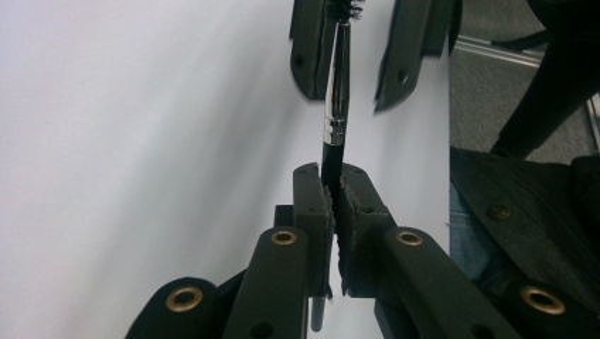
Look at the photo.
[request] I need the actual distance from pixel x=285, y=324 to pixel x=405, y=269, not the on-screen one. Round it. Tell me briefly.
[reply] In the real scene, pixel x=285, y=324 and pixel x=405, y=269 are separated by 3cm, point to point.
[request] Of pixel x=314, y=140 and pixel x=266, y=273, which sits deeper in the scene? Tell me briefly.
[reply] Of pixel x=314, y=140 and pixel x=266, y=273, the more remote from the camera is pixel x=314, y=140.
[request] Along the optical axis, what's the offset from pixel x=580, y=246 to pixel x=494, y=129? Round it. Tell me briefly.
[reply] Relative to the camera, pixel x=494, y=129 is deeper than pixel x=580, y=246 by 77cm.
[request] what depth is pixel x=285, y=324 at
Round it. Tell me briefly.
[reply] Looking through the camera, pixel x=285, y=324 is about 5cm away.
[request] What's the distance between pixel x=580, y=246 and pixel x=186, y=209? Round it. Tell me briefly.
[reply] Measured point to point, pixel x=580, y=246 and pixel x=186, y=209 are 31cm apart.
